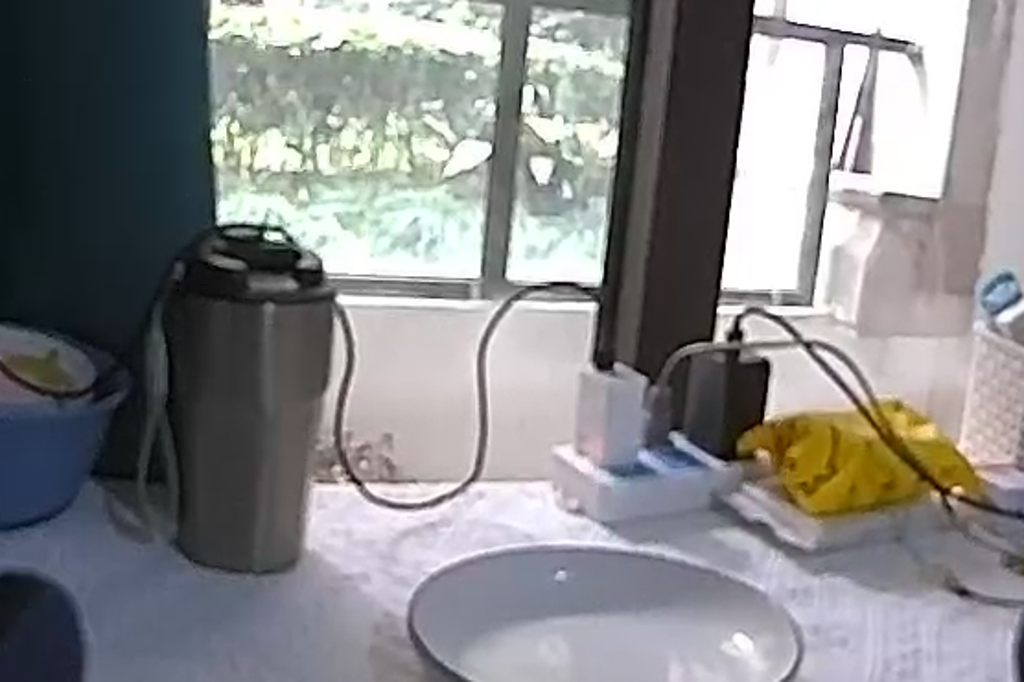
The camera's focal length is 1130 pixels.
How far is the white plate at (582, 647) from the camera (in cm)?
51.3
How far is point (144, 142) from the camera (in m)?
0.586
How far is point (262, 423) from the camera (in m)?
0.550
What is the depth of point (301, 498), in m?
0.580
